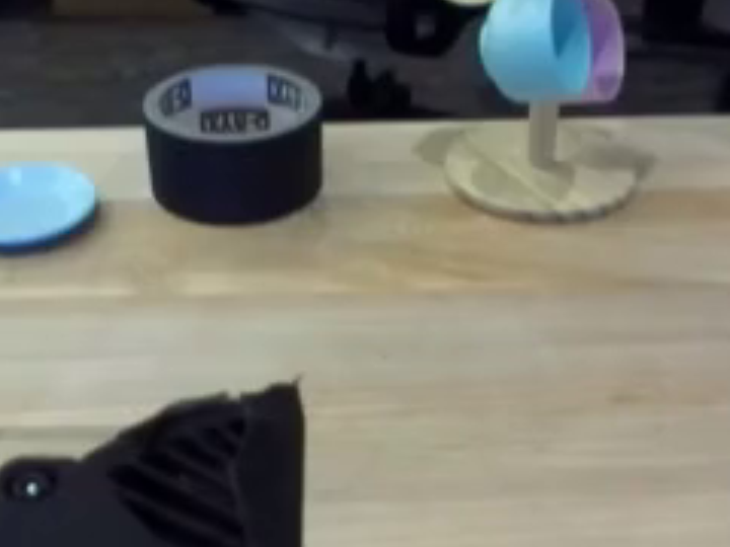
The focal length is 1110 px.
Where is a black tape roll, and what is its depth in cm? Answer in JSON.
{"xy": [235, 110], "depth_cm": 59.0}
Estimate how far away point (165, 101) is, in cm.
58.9
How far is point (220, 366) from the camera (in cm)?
47.5
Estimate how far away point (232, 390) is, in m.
0.459
